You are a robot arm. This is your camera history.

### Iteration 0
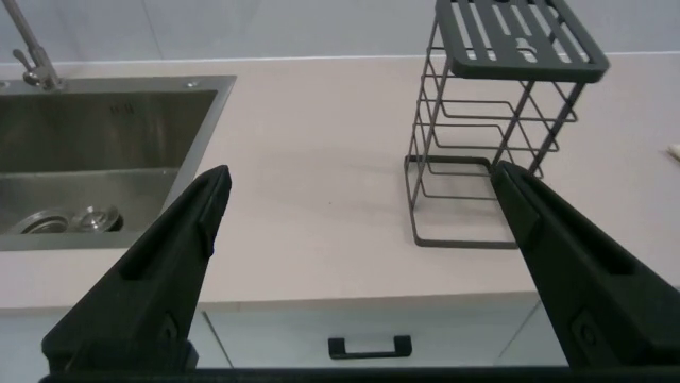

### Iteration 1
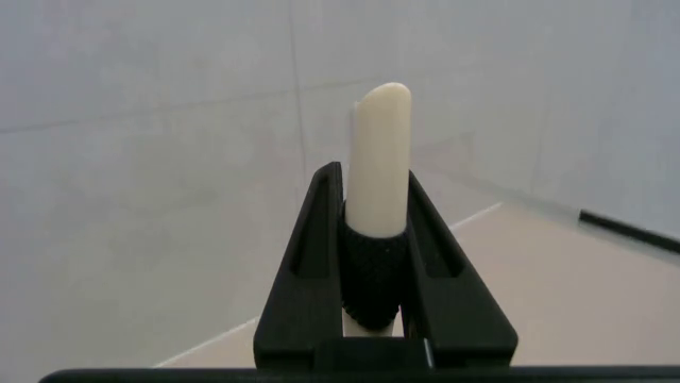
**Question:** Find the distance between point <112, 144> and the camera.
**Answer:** 0.395 m.

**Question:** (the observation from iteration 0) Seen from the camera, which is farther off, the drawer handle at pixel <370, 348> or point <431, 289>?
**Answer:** The drawer handle at pixel <370, 348>.

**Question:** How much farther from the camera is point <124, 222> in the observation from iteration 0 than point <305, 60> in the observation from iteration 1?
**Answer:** 0.145 m.

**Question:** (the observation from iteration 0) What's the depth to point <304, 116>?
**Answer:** 0.572 m.

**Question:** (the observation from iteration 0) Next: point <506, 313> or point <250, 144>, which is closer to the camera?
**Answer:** Point <506, 313>.

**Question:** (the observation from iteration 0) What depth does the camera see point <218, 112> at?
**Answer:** 0.578 m.

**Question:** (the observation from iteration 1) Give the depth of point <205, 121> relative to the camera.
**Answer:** 0.440 m.

